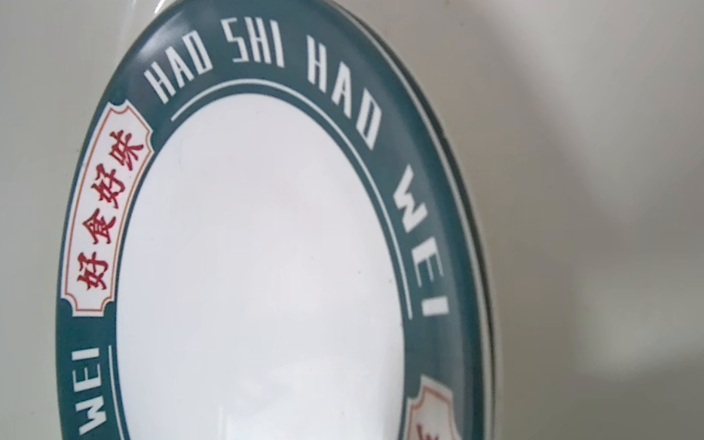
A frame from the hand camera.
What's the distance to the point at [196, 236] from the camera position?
around 16.5 cm
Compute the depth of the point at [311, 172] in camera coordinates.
around 12.7 cm
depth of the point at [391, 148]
around 10.0 cm
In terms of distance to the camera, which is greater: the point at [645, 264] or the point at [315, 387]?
the point at [315, 387]
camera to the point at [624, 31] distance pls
around 8.3 cm
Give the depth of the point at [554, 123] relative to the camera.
around 9.4 cm
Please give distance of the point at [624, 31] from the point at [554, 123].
around 1.9 cm
